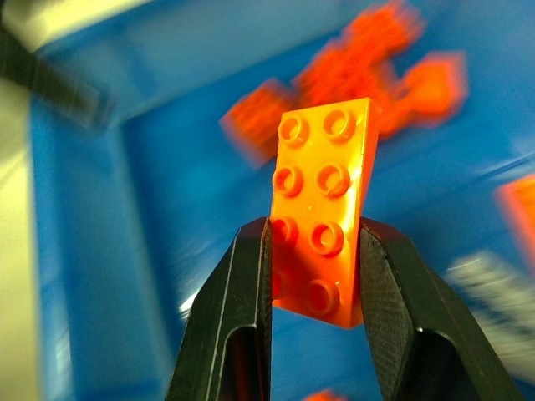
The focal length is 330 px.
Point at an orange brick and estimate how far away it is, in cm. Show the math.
Pixel: (328, 142)
Endpoints: (311, 317), (330, 104)
Span in pixels = √((330 − 311)² + (317 − 104)²) = 214 px
Real span ≈ 6.1 cm
Distance = focal length × real span ÷ span in pixels = 330 × 6.1 ÷ 214 = 9.4 cm
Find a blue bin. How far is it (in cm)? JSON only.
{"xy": [186, 180], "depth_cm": 18.0}
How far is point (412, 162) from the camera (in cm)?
16.0
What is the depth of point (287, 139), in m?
0.105
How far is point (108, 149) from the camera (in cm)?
19.0
